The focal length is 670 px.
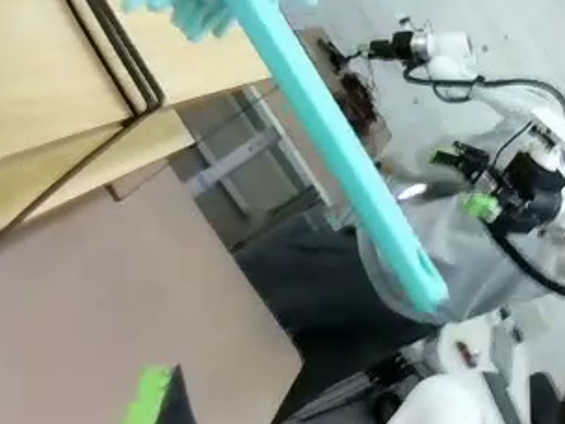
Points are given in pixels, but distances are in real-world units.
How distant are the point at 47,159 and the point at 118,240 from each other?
304 millimetres

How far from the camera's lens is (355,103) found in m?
2.49

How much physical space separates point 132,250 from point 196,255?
15.0 centimetres

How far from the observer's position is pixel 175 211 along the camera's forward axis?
42.61 inches

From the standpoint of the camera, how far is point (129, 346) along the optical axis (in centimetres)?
83.6

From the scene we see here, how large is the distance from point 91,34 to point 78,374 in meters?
0.44

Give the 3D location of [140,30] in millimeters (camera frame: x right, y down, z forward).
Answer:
(-115, -142, 518)

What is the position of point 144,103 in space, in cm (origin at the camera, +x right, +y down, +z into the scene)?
(-9.4, -7.2, 44.6)

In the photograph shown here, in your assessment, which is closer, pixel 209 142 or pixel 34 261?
pixel 34 261

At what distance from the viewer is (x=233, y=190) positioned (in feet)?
10.23

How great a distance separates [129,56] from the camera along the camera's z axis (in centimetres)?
44.6

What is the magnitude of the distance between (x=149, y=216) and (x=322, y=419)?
196.4 cm

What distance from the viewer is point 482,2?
10.688ft

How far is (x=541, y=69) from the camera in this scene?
3.27 m

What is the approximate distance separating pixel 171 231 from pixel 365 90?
180.8cm

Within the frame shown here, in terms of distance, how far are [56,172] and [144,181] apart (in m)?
0.41

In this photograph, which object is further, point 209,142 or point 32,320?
point 209,142

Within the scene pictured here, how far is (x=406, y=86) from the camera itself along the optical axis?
3.49m

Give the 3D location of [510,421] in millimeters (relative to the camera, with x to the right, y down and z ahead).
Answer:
(801, 759, 2250)

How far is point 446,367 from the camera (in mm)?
2034
